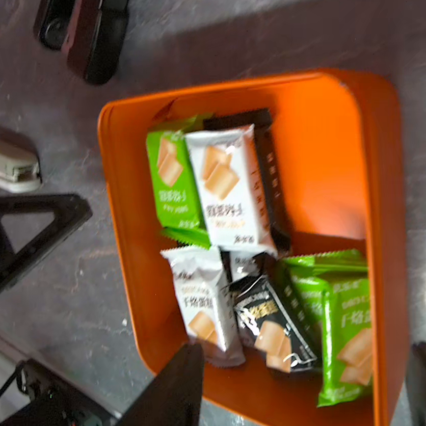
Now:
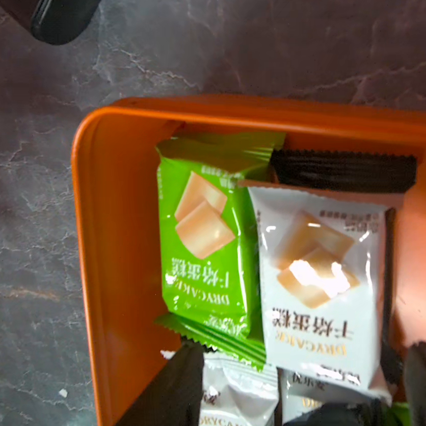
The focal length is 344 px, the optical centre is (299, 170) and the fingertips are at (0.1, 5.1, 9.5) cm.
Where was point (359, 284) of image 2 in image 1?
[239, 178]
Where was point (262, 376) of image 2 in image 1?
[212, 255]
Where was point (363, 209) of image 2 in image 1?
[233, 136]
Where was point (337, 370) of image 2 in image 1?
[243, 237]
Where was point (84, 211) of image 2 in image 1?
[108, 172]
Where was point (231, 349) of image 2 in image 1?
[193, 240]
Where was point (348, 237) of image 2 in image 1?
[228, 152]
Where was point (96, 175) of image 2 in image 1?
[113, 149]
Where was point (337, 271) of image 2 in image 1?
[229, 174]
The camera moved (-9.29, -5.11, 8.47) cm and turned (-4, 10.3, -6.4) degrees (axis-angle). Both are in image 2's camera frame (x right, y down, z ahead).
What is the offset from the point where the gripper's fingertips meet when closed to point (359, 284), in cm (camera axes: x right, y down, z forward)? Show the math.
In image 1: (239, 178)
Lens distortion: small
Without the rotation = (239, 178) rotated by (4, -10.3, 6.4) degrees = (173, 143)
Parallax in x = 173 - 359 = -186 px
Pixels from centre = 173 - 299 = -126 px
Depth = (focal length * move right - pixels from centre * move ahead) / parallax = (344 * (-9.29) - (-126) * 8.47) / (-186) = (-3195.76 - (-1067.22)) / (-186) = -2128.54 / (-186) = 11.4 cm
Right of the camera ~ 2.0 cm
Down from the camera ~ 3.5 cm
From the fingertips = (right, down, depth) - fingertips = (2.0, 3.5, 11.4) - (0.1, 5.1, 9.5) = (1.9, -1.6, 1.9) cm
If I closed now, would that point be between the fingertips? no
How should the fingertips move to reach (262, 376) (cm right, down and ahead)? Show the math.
In image 1: (212, 255)
Lens distortion: small
Without the rotation = (212, 255) rotated by (4, -10.3, 6.4) degrees = (136, 220)
Parallax in y = 220 - 376 = -156 px
Pixels from centre = 220 - 170 = 50 px
Depth = (focal length * move down - pixels from centre * move ahead) / parallax = (344 * (-5.11) - 50 * 8.47) / (-156) = (-1757.84 - 423.5) / (-156) = -2181.34 / (-156) = 14.0 cm
Right of the camera ~ -1.5 cm
Down from the camera ~ 7.8 cm
From the fingertips = (right, down, depth) - fingertips = (-1.5, 7.8, 14.0) - (0.1, 5.1, 9.5) = (-1.6, 2.7, 4.5) cm
If I closed now, would that point be between the fingertips? no
